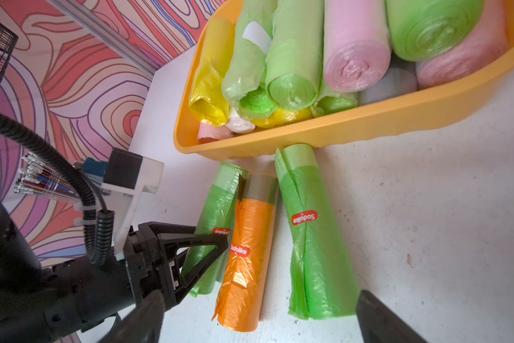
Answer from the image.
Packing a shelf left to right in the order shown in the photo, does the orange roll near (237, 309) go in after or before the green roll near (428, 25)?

Before.

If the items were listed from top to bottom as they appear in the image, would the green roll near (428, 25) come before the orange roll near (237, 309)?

Yes.

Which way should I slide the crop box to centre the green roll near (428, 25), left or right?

Right.

